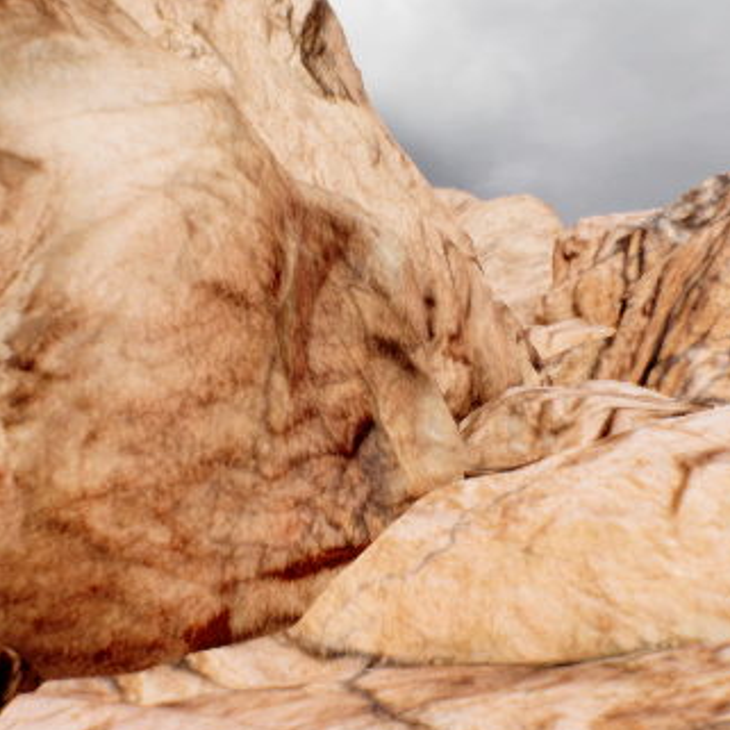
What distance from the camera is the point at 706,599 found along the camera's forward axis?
25.0ft

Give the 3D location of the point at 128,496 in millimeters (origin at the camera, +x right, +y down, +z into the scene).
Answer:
(-2556, 1423, 8108)

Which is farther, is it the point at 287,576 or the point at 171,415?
the point at 287,576

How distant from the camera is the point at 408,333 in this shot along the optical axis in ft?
41.2

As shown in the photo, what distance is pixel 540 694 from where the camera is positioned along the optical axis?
6.31 meters

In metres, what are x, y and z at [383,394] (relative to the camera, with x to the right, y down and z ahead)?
(0.31, 0.44, 11.29)

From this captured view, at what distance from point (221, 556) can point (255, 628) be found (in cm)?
120

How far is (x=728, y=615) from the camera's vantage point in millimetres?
7398

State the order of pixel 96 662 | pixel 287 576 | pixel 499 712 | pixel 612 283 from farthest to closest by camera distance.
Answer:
pixel 612 283
pixel 287 576
pixel 96 662
pixel 499 712

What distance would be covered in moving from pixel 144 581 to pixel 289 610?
2040 mm

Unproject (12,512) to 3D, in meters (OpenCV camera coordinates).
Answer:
(-3.56, 1.49, 7.62)

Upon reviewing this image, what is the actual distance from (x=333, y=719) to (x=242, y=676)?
7.35 feet

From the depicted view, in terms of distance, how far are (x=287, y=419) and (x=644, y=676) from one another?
15.8 ft

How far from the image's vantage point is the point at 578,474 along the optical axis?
9527mm

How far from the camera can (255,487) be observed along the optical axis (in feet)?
29.2

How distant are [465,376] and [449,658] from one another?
7.51m

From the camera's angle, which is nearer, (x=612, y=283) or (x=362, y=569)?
(x=362, y=569)

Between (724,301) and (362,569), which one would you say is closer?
(362,569)

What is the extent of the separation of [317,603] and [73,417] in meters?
4.09

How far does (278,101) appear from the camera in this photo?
15140 mm

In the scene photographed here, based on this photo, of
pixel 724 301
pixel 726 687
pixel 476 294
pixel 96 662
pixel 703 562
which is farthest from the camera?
pixel 724 301

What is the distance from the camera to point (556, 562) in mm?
8572

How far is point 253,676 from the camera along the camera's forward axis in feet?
29.1
